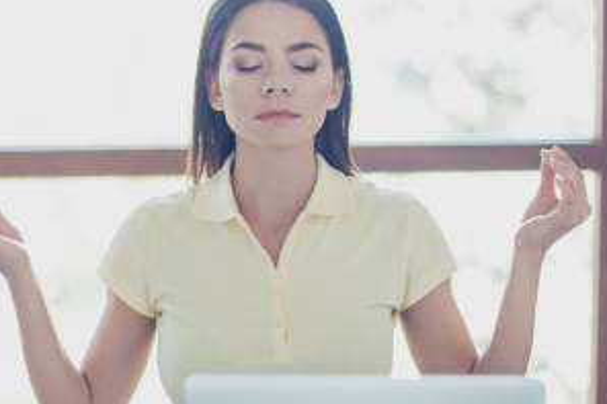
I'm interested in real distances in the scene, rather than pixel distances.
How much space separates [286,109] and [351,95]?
19 centimetres

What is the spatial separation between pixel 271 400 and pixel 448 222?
1.90 meters

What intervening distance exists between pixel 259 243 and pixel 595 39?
139cm

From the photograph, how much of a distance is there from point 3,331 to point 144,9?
2.62ft

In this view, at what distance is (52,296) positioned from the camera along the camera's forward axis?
124 inches

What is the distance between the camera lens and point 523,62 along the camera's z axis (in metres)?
3.15

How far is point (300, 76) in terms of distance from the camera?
188 cm

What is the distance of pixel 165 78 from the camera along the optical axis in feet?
10.2

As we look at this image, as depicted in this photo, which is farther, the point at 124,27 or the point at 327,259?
the point at 124,27

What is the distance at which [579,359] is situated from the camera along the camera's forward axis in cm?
322

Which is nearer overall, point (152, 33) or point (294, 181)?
point (294, 181)

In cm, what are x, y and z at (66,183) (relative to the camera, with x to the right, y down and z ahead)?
(-53, -4, 311)

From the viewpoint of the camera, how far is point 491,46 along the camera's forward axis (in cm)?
313

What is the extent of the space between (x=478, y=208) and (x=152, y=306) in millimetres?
1279

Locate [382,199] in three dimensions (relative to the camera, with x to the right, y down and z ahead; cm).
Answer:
(11, 0, 205)

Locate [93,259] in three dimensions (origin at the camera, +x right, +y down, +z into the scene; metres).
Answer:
(-0.48, 0.13, 3.17)

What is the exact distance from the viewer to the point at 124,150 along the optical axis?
3056 millimetres

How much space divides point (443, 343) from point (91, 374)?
51 centimetres

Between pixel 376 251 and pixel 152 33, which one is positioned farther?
pixel 152 33

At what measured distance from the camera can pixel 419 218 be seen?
6.71 feet

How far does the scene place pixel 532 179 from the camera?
124 inches
